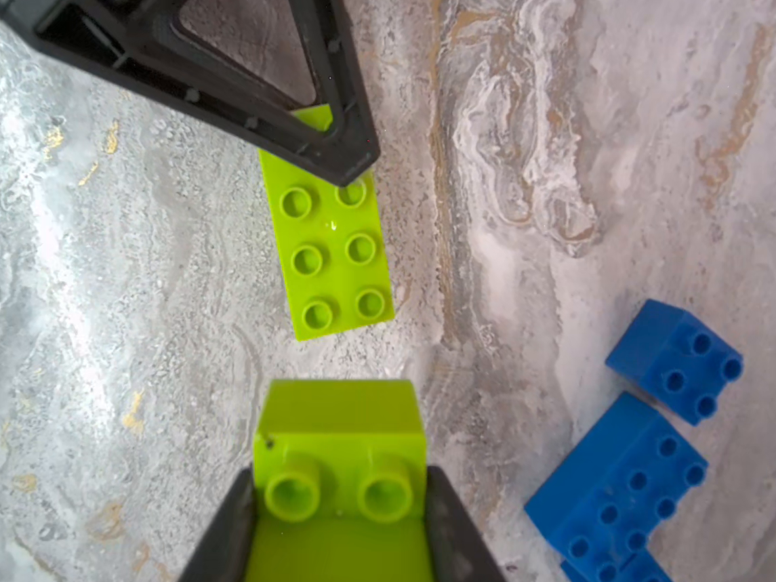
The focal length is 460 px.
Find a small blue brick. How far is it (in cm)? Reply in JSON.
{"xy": [620, 484], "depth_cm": 17.5}
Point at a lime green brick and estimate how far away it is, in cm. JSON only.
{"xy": [327, 219], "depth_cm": 13.5}
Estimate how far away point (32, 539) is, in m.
0.177
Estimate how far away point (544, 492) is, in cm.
19.0
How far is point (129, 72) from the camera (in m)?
0.095
